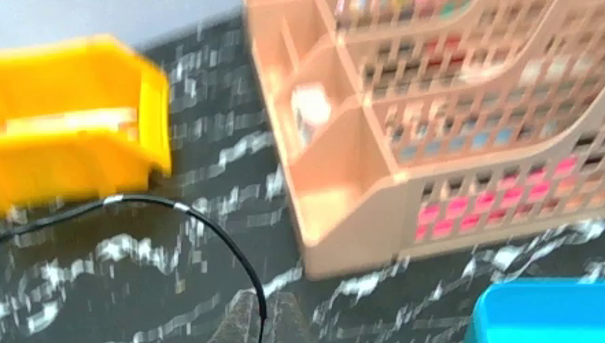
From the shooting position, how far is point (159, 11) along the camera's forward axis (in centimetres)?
69.0

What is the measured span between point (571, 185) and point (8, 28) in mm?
546

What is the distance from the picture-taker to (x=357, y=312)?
41.2cm

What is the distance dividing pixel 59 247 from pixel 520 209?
35.4 centimetres

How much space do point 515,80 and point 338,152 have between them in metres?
0.142

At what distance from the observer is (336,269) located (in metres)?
0.432

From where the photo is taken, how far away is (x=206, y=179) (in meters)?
0.511

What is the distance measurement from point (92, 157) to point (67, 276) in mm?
94

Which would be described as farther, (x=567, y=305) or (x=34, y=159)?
(x=34, y=159)

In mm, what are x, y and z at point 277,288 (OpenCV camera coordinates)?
(-18, 86, 428)

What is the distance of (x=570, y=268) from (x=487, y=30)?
0.213 m

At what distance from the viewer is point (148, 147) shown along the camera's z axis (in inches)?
18.72

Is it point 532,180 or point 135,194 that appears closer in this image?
point 532,180

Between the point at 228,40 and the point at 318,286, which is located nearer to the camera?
the point at 318,286

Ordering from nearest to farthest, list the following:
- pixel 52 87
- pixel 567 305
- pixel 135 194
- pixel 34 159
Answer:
pixel 567 305
pixel 34 159
pixel 135 194
pixel 52 87

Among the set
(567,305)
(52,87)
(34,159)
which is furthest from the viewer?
(52,87)

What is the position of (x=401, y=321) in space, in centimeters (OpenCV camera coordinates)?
(6.8, 10.4, 40.4)

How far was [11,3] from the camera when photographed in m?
0.602

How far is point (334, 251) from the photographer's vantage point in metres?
0.415

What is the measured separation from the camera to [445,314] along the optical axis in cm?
40.8

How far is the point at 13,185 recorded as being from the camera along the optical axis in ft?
1.565

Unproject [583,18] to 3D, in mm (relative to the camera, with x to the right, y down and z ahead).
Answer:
(196, -105, 428)

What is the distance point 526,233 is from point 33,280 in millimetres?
377
